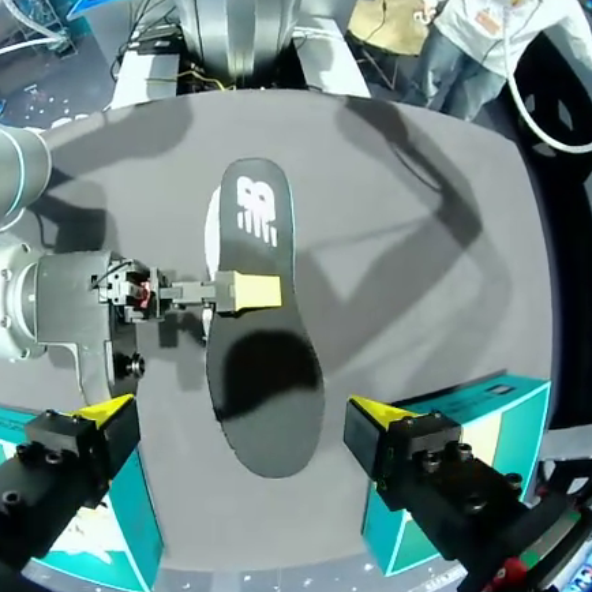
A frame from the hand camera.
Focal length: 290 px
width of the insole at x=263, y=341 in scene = 6.8 centimetres
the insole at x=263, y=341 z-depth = 21.1 centimetres
